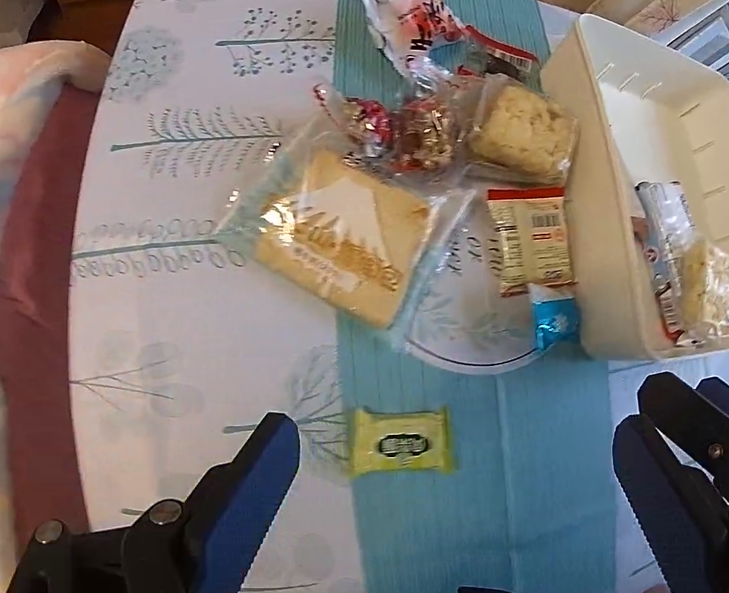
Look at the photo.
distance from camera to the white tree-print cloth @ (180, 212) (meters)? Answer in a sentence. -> Along the camera's viewing axis, the white tree-print cloth @ (180, 212) is 0.317m out.
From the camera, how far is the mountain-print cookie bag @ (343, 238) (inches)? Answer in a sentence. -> The estimated depth of the mountain-print cookie bag @ (343, 238) from the camera is 12.1in.
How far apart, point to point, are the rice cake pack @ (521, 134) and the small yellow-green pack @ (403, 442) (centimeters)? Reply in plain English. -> Straight-line distance, the rice cake pack @ (521, 134) to the small yellow-green pack @ (403, 442): 23.7cm.
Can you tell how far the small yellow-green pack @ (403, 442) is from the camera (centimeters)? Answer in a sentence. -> The camera is separated from the small yellow-green pack @ (403, 442) by 30.0cm.
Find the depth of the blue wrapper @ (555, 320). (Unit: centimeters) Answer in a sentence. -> The blue wrapper @ (555, 320) lies at roughly 31.5cm from the camera.
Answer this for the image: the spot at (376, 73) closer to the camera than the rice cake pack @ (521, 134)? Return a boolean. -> false
